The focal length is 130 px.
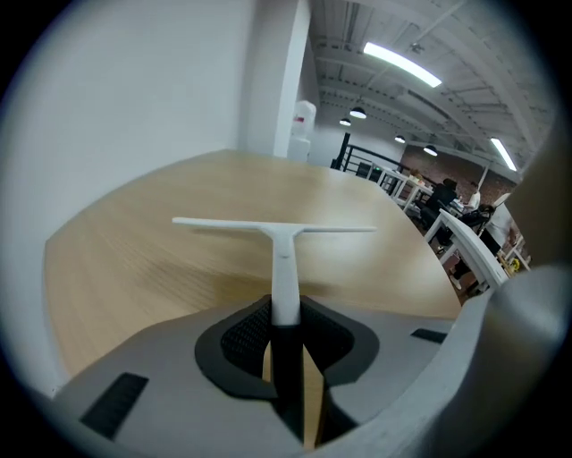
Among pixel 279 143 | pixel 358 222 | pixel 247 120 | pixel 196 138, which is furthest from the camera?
pixel 279 143

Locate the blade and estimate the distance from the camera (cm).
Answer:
(222, 223), 21.7 cm

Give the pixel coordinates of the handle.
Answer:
(284, 287)

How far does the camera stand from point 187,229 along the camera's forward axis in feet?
0.659

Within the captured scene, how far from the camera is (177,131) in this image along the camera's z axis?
0.431 metres

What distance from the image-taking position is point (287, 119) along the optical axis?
1108 millimetres

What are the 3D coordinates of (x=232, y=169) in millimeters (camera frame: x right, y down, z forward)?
(-202, -224, 470)

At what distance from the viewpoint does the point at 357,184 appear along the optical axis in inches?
23.25

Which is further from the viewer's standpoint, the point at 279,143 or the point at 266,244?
the point at 279,143

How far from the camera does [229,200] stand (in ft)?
0.950

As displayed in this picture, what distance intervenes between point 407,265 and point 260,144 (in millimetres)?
1255

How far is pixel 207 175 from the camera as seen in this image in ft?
1.290

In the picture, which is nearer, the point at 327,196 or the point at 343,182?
the point at 327,196

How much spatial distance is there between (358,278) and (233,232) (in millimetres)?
212

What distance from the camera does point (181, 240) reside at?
181mm

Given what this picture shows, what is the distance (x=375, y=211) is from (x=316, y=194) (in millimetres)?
200

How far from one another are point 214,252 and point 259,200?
172 mm

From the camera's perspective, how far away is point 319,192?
0.418m

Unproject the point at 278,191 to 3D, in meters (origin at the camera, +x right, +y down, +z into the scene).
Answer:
(-0.021, -0.102, 0.368)
